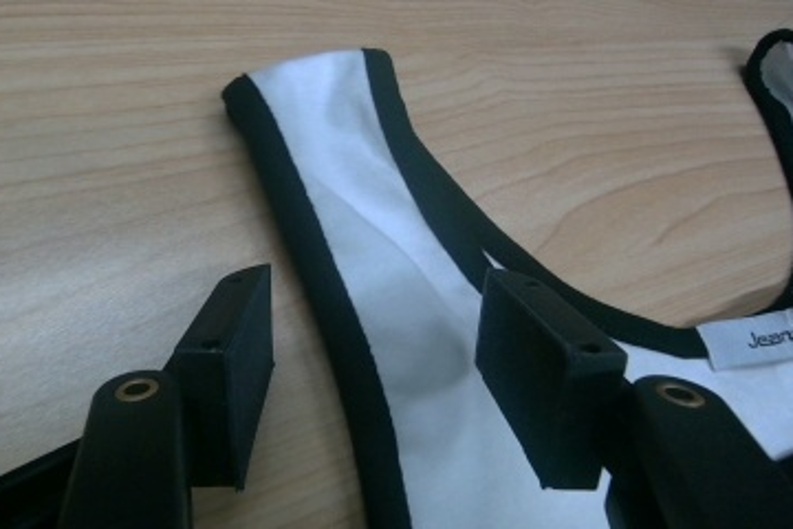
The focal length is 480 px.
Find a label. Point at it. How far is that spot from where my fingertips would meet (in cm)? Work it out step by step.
Where the fingertips would meet: at (373, 292), depth: about 11.2 cm
Label: at (756, 340), depth: about 14.1 cm
Ahead = object depth - fingertip depth = 14.1 - 11.2 = 2.9 cm
Right of the fingertips: about 11.7 cm
Down from the fingertips: about 1.6 cm
Straight-line distance = sqrt(ahead^2 + right^2 + down^2) = sqrt(2.9^2 + 11.7^2 + 1.6^2) = 12.2 cm
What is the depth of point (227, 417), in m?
0.067
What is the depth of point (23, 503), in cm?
6.1
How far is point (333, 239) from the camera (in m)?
0.102
